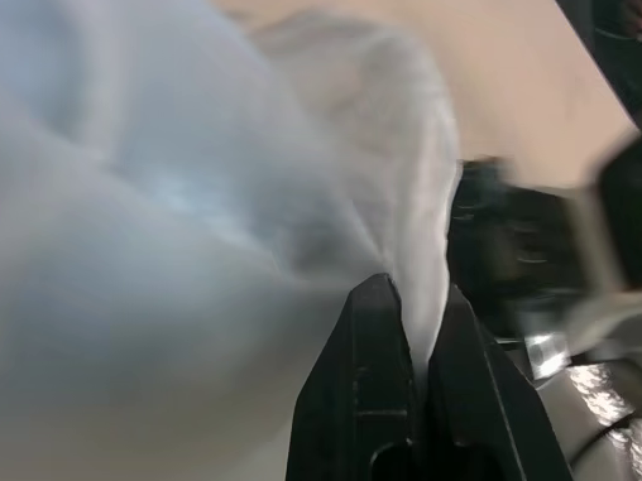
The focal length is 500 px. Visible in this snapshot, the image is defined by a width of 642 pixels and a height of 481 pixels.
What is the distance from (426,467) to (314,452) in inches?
0.58

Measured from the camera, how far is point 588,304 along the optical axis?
13.9 cm

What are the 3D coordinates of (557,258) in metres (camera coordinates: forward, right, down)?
(0.139, 0.068, 0.005)

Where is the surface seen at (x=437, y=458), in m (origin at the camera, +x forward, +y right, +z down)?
(0.060, 0.014, 0.027)

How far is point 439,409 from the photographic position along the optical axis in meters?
0.06

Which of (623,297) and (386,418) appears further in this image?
(623,297)

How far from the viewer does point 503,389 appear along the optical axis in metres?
0.06

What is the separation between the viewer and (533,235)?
140 millimetres

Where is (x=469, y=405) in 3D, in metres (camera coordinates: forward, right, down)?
(0.060, 0.018, 0.021)

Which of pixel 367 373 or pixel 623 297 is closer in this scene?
pixel 367 373

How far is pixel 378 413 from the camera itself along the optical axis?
59 millimetres

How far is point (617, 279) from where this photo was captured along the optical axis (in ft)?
0.43

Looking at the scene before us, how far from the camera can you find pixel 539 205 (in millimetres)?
144

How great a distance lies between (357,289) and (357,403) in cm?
2.3

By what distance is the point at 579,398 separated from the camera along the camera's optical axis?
0.28 meters

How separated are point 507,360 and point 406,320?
0.01 metres

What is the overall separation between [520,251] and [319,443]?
100 mm

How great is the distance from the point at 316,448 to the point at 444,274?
35 mm

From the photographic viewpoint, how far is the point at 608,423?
0.29 m

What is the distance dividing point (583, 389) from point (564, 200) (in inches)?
7.53
